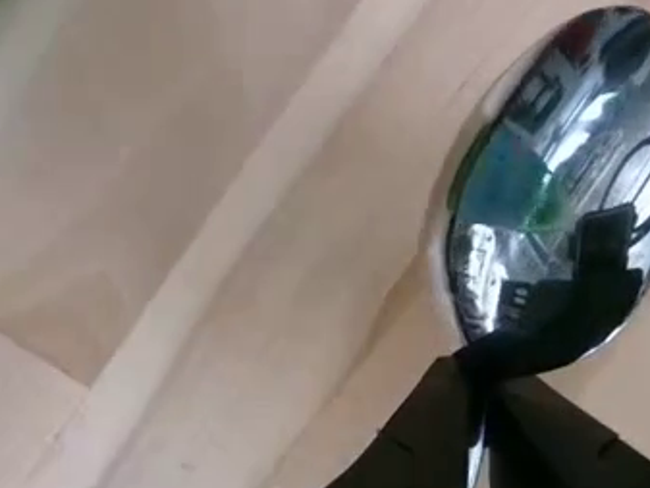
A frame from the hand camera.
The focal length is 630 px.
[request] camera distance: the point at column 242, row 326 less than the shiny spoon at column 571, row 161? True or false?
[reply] False.
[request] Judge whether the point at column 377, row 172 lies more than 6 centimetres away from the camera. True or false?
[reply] True.
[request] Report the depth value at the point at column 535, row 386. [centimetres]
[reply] 8.8 centimetres.
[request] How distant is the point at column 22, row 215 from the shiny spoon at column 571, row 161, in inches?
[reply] 4.6 inches.
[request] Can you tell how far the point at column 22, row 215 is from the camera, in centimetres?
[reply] 14.5 centimetres.
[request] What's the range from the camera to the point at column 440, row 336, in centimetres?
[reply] 14.1 centimetres.
